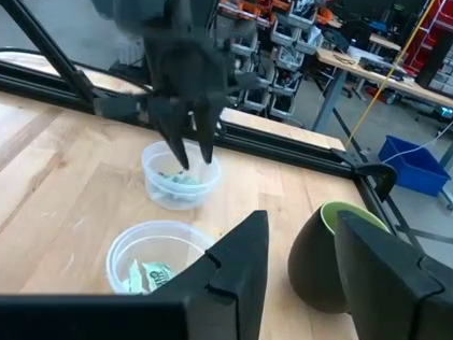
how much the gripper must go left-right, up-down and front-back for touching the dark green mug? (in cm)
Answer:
3.7 centimeters right, 17.2 centimeters down, 20.2 centimeters forward
